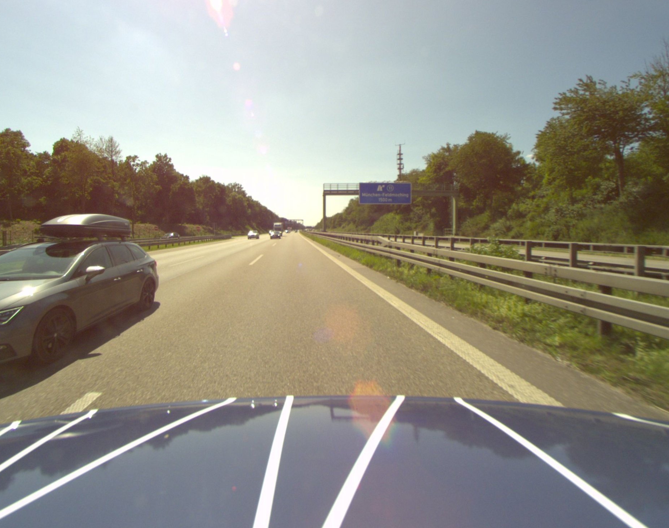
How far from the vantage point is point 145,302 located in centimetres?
617

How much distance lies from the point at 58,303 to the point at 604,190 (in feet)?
141

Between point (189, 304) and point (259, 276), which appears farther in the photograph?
point (259, 276)

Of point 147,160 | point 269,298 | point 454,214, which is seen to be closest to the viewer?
point 269,298

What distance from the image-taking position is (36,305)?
3.59 m

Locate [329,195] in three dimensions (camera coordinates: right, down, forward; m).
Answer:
(-1.16, -10.73, 50.51)

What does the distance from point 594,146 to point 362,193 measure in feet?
87.5

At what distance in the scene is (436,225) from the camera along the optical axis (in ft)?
203

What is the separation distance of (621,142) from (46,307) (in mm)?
39734

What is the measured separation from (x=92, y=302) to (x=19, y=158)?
51668 mm

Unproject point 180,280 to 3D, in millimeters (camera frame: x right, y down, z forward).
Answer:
(-5404, 585, 10823)

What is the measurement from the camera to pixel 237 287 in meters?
9.42

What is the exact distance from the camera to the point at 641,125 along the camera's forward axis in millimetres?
29223

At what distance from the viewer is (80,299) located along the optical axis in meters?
4.17

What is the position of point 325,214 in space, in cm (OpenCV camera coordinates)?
(-177, -770, 5030)

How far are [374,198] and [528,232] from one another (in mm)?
19896

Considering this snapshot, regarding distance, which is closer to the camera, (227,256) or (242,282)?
(242,282)

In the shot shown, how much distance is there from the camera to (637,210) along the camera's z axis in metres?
30.0

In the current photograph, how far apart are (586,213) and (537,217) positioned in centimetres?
565

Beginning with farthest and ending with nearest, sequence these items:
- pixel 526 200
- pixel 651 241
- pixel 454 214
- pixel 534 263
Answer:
pixel 454 214, pixel 526 200, pixel 651 241, pixel 534 263

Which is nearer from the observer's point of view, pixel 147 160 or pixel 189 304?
pixel 189 304

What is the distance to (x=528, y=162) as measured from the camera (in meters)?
55.3

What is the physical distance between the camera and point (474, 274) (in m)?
9.09
